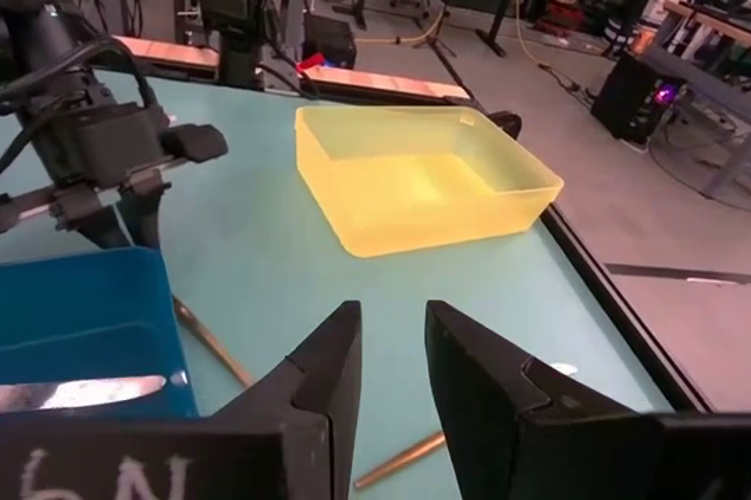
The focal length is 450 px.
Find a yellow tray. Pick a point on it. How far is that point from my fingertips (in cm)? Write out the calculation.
Where the fingertips would meet: pixel (403, 323), depth ≈ 10.9 cm
Yellow tray: pixel (423, 179), depth ≈ 56.1 cm
Ahead = object depth - fingertip depth = 56.1 - 10.9 = 45.2 cm
Right of the fingertips ≈ 6.8 cm
Down from the fingertips ≈ -10.1 cm
Straight-line distance = sqrt(ahead^2 + right^2 + down^2) = sqrt(45.2^2 + 6.8^2 + (-10.1)^2) = 46.8 cm
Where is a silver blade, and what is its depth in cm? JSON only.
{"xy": [99, 390], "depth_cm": 27.6}
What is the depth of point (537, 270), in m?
0.471
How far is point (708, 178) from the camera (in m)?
2.948
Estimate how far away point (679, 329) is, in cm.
175.3
